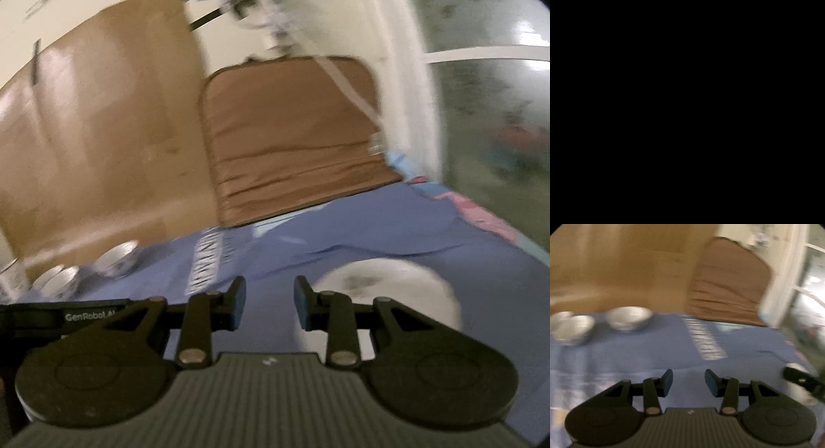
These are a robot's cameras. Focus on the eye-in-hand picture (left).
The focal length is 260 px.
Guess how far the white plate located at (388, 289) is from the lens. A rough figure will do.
It's about 19 centimeters away.
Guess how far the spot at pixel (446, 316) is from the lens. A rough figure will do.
It's about 14 centimeters away.
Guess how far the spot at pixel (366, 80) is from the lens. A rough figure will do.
It's about 46 centimeters away.
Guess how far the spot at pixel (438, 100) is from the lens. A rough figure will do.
It's about 42 centimeters away.
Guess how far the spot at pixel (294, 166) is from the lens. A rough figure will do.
It's about 51 centimeters away.
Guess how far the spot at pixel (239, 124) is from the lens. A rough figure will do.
It's about 47 centimeters away.
